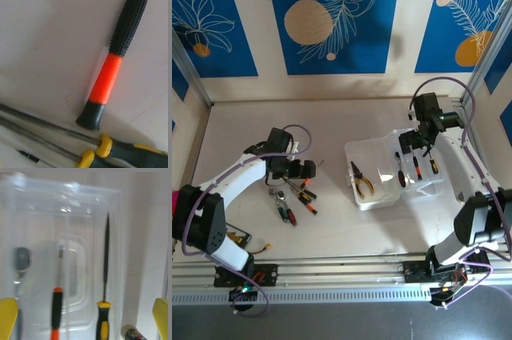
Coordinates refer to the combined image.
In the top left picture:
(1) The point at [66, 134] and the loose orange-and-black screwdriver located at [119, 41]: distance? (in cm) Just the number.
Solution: 7
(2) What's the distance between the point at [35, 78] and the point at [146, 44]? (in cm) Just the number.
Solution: 7
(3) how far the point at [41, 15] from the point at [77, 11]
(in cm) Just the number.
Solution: 2
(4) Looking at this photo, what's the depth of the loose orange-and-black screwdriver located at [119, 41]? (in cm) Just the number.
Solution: 16
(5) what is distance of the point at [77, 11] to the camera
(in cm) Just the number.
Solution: 16
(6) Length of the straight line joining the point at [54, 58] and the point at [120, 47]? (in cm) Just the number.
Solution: 4
